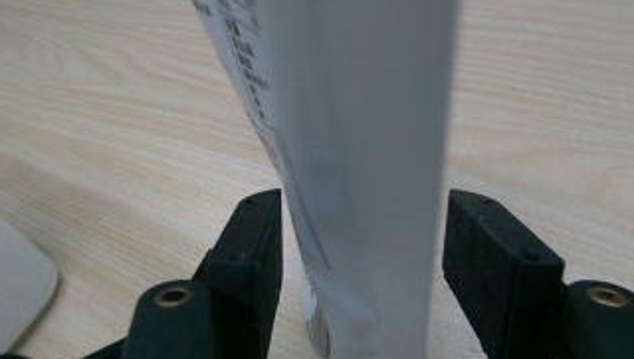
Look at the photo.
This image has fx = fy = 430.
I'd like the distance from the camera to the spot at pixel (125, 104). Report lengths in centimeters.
Seen from the camera, the spot at pixel (125, 104) lies at a depth of 25.3 cm.
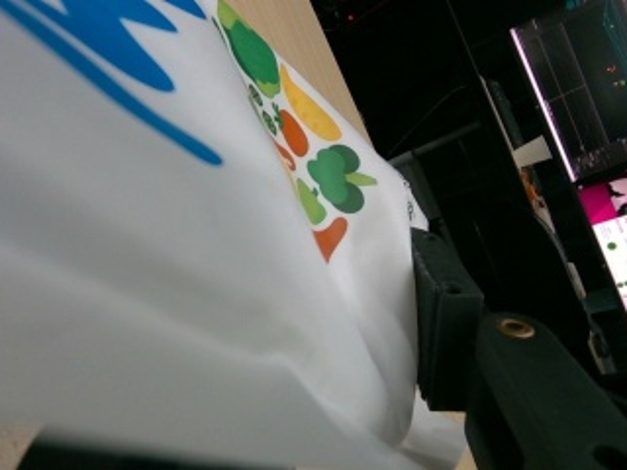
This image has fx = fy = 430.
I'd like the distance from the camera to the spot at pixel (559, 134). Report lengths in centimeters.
Seen from the camera, the spot at pixel (559, 134) lies at a depth of 216.8 cm.
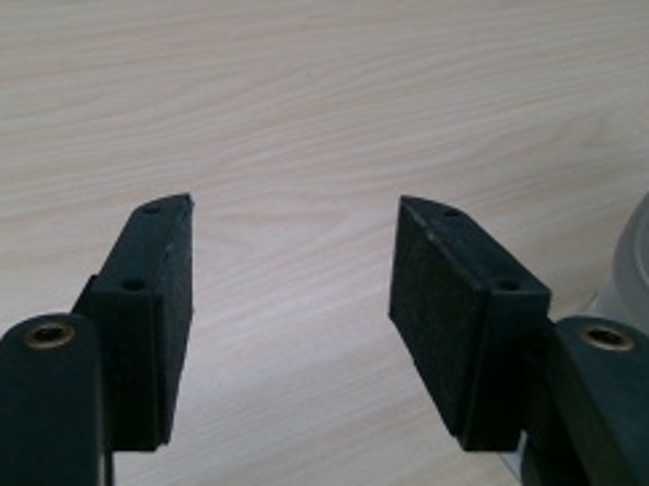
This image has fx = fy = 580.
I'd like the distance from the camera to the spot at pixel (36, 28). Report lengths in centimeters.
Seen from the camera, the spot at pixel (36, 28) lies at a depth of 37.1 cm.
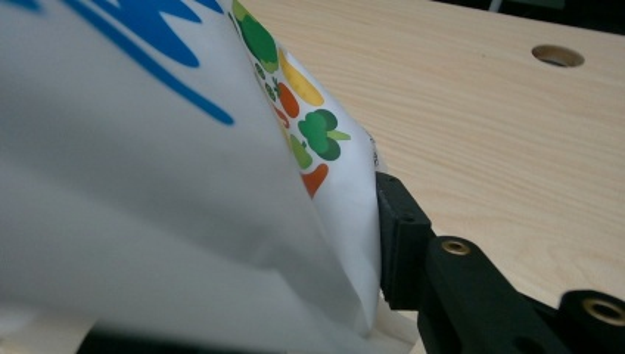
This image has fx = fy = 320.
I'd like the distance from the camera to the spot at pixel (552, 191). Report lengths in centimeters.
Seen from the camera, the spot at pixel (552, 191) lies at a depth of 22.1 cm.
